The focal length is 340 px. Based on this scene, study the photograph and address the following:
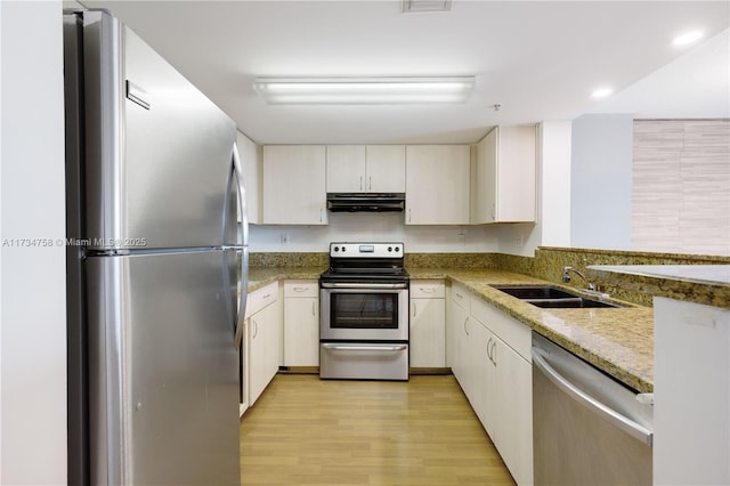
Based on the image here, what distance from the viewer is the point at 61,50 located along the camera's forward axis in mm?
654

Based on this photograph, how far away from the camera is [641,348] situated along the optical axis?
1.01 metres

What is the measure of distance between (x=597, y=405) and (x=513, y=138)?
2361 millimetres

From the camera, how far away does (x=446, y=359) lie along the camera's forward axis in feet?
10.1

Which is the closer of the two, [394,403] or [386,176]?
[394,403]

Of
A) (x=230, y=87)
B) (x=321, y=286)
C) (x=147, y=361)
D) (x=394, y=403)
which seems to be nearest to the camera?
(x=147, y=361)

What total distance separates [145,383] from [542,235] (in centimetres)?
277

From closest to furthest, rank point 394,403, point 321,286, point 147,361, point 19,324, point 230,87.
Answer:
1. point 19,324
2. point 147,361
3. point 230,87
4. point 394,403
5. point 321,286

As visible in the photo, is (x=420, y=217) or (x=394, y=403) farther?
(x=420, y=217)

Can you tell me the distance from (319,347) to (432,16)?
102 inches

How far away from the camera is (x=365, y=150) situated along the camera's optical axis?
3.34 metres

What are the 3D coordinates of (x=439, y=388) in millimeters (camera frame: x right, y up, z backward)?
(625, -1217, -2807)

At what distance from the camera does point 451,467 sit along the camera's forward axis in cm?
184

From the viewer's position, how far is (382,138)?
123 inches

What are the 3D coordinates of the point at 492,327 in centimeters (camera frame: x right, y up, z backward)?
(74, -50, -196)

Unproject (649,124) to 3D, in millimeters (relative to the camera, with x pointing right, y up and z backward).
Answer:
(2783, 1155, -3281)

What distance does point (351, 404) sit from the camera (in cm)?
254

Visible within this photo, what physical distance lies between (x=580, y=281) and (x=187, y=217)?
7.31 ft

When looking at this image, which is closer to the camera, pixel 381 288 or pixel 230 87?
pixel 230 87

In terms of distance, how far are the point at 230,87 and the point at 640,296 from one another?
2.51 metres

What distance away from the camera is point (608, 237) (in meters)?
3.11

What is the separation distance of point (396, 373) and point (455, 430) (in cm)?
83

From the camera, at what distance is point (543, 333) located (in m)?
1.31
